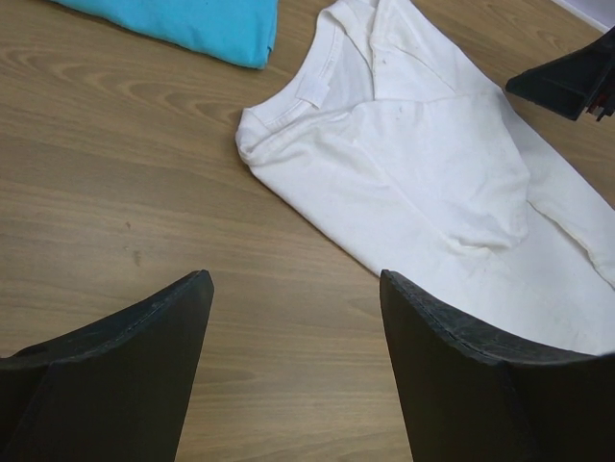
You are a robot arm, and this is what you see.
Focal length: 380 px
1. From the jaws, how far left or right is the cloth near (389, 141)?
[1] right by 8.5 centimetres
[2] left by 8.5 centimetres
[1] right by 8.5 centimetres
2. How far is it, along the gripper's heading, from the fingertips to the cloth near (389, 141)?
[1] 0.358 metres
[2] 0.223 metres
[2] 0.223 metres
